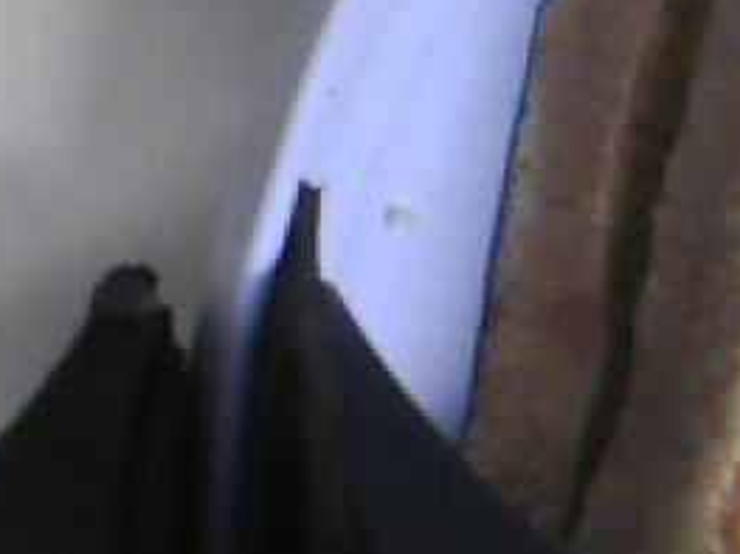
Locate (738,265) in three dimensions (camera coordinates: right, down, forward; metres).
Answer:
(0.039, -0.002, 0.155)

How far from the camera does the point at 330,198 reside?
0.16 meters

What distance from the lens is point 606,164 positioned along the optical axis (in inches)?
6.97

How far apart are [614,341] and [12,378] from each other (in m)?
0.07

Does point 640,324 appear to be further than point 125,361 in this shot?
Yes

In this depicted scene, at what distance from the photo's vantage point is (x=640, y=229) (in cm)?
17.7

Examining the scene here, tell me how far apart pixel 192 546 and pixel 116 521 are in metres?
0.04

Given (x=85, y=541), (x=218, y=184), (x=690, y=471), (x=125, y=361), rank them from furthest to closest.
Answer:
(x=218, y=184) > (x=690, y=471) > (x=125, y=361) > (x=85, y=541)

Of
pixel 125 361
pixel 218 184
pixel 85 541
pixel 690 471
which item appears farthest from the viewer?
pixel 218 184

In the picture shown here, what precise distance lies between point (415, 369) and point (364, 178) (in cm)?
2.6

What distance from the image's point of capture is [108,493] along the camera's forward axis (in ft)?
0.28

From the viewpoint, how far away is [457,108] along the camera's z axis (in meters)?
0.18

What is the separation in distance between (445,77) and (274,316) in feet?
0.23

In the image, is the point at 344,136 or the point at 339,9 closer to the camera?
the point at 339,9

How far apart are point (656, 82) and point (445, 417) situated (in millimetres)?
51

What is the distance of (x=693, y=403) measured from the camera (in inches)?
6.11

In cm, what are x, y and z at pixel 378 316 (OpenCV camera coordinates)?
(0.1, 0.5, 17.5)

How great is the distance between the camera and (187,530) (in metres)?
0.12

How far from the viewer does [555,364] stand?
0.18 metres

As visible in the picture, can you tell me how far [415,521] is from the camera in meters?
0.08

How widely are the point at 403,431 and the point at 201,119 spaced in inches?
4.47

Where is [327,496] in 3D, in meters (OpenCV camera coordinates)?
(-0.003, 0.013, 0.088)
